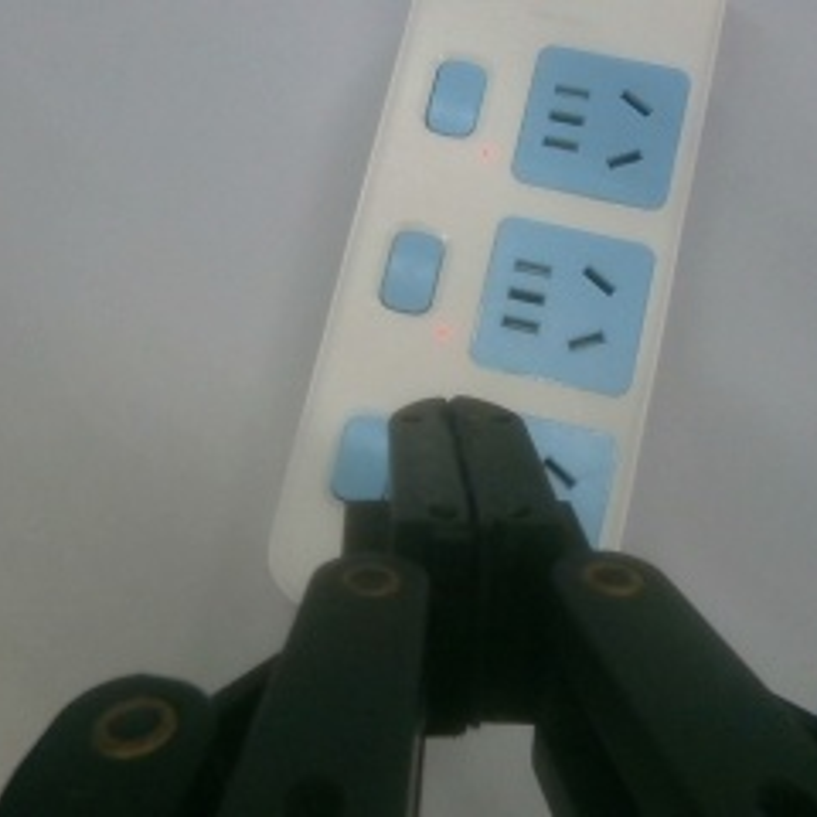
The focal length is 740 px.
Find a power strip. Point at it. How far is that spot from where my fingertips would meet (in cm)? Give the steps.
Where the fingertips would meet: pixel (442, 451), depth ≈ 11.2 cm
Power strip: pixel (508, 274), depth ≈ 16.2 cm
Forward = object depth - fingertip depth = 16.2 - 11.2 = 5.0 cm
Right of the fingertips ≈ 1.9 cm
Down from the fingertips ≈ -3.6 cm
Straight-line distance = √(forward² + right² + down²) = √(5.0² + 1.9² + (-3.6)²) = 6.4 cm
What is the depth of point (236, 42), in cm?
20.3
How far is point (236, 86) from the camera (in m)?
0.201
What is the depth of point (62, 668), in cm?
18.1
